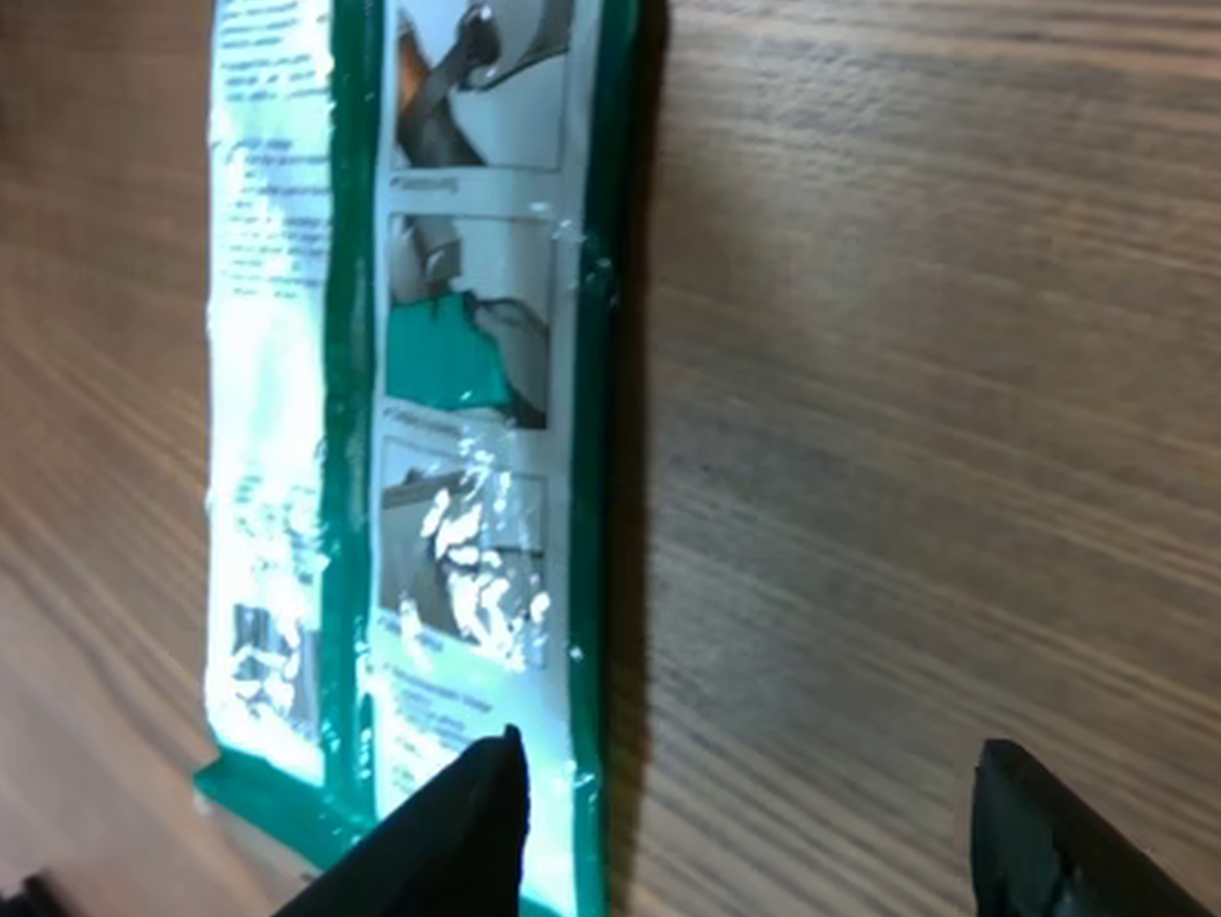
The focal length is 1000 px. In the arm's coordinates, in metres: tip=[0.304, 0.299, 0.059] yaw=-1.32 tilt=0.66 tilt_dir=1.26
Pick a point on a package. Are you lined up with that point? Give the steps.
Package: at (427, 13)
Going straight down, the gripper lands at: (999, 611)
Gap right in the picture ~ -0.112 m
Gap up in the picture ~ 0.104 m
Picture right, in the arm's axes = (cos(yaw), sin(yaw)) = (cos(-1.32), sin(-1.32)) = (0.248, -0.969)
Picture up, in the arm's axes = (-sin(yaw), cos(yaw)) = (0.969, 0.248)
Move = gap right * picture right + gap up * picture up = -0.112 * (0.248, -0.969) + 0.104 * (0.969, 0.248) = (0.073, 0.134) m
New position = tip + move = (0.304, 0.299) + (0.073, 0.134) = (0.377, 0.433) m
Distance to move = sqrt(0.073**2 + 0.134**2) = 0.153 m
Lined up (within 0.02 m)? 0.153 >= 0.02, so no
